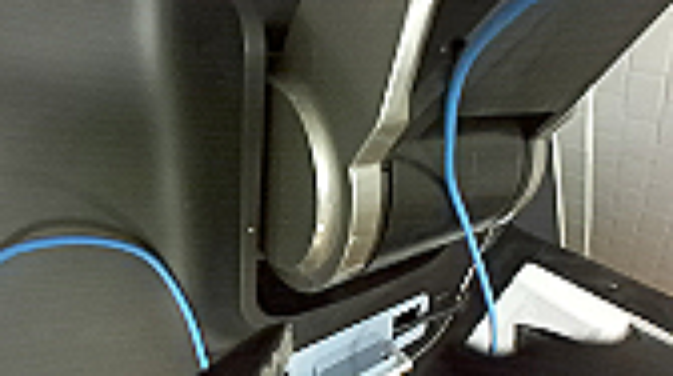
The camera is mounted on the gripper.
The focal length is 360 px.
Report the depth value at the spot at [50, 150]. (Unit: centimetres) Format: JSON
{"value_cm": 16.0}
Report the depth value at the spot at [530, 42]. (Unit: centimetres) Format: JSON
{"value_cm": 13.1}
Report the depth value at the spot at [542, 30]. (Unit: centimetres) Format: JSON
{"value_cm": 12.8}
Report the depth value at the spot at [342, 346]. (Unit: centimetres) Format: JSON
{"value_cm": 31.0}
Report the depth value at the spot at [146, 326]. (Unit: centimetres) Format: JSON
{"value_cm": 20.5}
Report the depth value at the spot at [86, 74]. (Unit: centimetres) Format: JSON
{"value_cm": 16.1}
